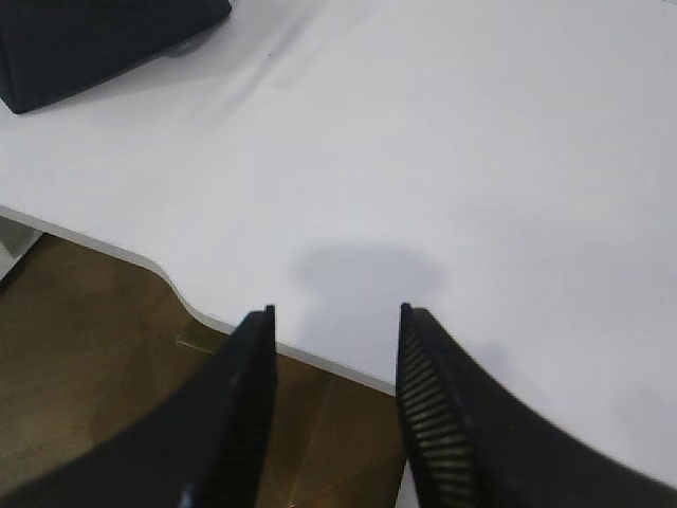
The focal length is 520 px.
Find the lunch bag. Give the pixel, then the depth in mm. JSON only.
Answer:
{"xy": [95, 37], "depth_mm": 430}

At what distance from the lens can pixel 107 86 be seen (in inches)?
18.26

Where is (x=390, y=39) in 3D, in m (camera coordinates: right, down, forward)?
(0.053, -0.206, 0.551)

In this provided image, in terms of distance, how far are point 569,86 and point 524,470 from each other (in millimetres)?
554

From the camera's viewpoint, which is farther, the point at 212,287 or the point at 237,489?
the point at 212,287

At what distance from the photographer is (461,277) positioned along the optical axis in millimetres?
382

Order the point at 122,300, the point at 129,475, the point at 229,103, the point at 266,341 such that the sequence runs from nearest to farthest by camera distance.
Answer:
the point at 129,475 < the point at 266,341 < the point at 229,103 < the point at 122,300

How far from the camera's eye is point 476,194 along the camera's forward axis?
0.434 metres

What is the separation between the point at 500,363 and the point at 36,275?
4.051 ft

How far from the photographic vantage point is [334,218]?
403 millimetres

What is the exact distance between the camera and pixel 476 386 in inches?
3.31

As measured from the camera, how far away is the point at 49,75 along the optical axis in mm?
424

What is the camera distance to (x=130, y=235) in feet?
1.229

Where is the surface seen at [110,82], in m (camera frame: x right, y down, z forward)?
(-0.206, -0.136, 0.467)

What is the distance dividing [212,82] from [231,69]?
0.083 feet

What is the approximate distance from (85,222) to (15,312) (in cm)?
100.7

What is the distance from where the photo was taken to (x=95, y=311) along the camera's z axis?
1220 millimetres

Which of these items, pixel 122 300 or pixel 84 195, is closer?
pixel 84 195
